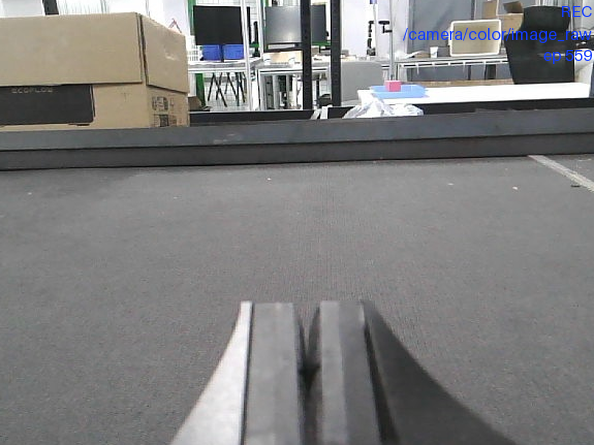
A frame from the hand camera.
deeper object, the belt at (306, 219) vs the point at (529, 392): The belt at (306, 219).
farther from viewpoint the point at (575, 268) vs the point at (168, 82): The point at (168, 82).
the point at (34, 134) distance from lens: 99 cm.
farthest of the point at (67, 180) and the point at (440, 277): The point at (67, 180).
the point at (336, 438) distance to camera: 8 cm.
